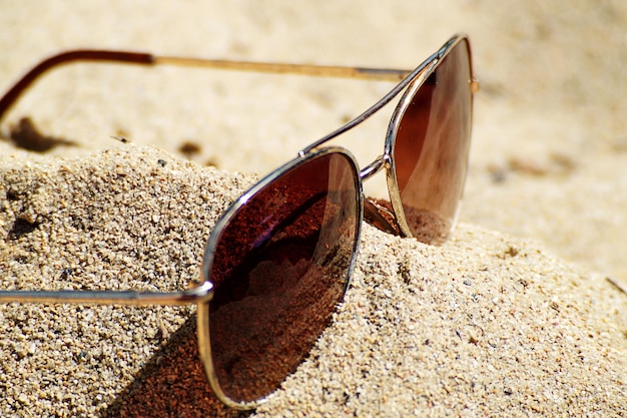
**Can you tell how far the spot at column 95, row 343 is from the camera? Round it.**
Somewhere near 0.20 m.

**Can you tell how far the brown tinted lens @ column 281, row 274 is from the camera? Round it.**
Somewhere near 0.20 m.

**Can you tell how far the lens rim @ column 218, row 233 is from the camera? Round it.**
Somewhere near 0.18 m.

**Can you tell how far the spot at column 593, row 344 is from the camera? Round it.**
Somewhere near 0.21 m.

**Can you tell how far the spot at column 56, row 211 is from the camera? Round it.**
Somewhere near 0.21 m.

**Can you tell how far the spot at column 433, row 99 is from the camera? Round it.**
Somewhere near 0.24 m.

